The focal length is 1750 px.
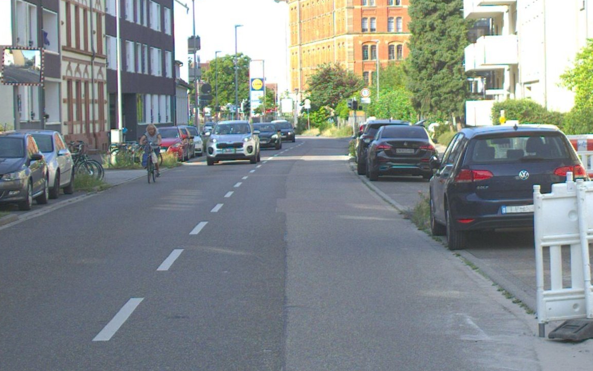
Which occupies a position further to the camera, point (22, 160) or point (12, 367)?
point (22, 160)

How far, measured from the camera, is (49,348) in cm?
1205

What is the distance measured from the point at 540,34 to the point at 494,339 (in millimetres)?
60829

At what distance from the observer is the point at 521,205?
20.2 meters

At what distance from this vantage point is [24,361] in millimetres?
11428

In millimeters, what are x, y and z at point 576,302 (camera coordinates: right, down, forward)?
(1994, 826, 12459)

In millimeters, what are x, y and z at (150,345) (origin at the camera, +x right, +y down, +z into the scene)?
(-1001, 1095, 12068)

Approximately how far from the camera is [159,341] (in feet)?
40.6

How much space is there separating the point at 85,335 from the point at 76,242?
10148mm

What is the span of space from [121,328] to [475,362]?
311 cm

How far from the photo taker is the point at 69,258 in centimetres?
2000

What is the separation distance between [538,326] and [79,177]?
1038 inches

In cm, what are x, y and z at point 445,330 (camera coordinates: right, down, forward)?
(110, 106, 1294)

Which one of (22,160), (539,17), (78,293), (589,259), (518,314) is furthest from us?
(539,17)

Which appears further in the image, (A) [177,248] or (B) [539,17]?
(B) [539,17]

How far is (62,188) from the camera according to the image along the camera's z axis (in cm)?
3512

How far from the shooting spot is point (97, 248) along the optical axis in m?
21.7

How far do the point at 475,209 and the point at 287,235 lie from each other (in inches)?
151

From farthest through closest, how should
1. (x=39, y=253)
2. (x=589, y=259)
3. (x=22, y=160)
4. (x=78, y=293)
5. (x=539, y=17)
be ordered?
1. (x=539, y=17)
2. (x=22, y=160)
3. (x=39, y=253)
4. (x=78, y=293)
5. (x=589, y=259)

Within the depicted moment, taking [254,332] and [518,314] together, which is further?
[518,314]

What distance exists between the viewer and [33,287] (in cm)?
1678

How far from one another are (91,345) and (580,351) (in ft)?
11.0

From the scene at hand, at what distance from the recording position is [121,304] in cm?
1493
